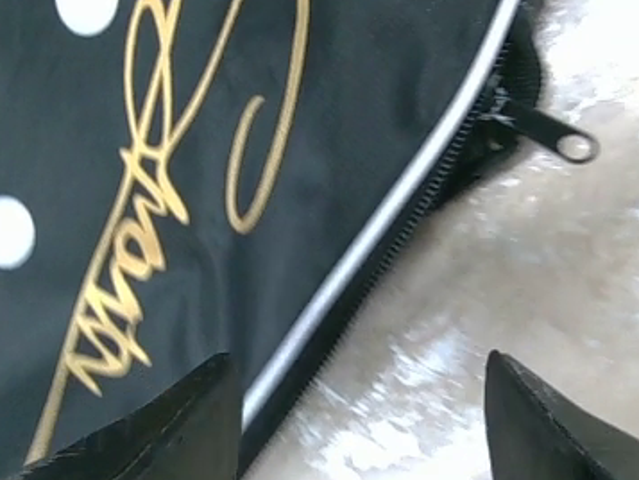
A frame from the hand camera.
Which one is farther, camera-wise: the spot at <172, 83> or the spot at <423, 81>?
Answer:
the spot at <172, 83>
Please tell me whether the spot at <226, 42> or the spot at <6, 119> is farther from the camera.
Answer:
the spot at <6, 119>
I need to know: is the spot at <285, 450> nearer the camera than the spot at <221, 137> is? Return a boolean.
Answer:
false
the spot at <163, 137> further than 0.45m from cam
Return a boolean.
Answer:
false
The spot at <226, 42> and the spot at <423, 81>: distance? Use metres. A rough figure will do.
Answer:
0.05m
The spot at <172, 83> from the spot at <221, 137>, distance? Use metres. A rough figure will do.
Answer:
0.02m
What's the length of the vector from the spot at <163, 137> to the spot at <285, 450>? Use metres. A rough figure will do.
Answer:
0.10m
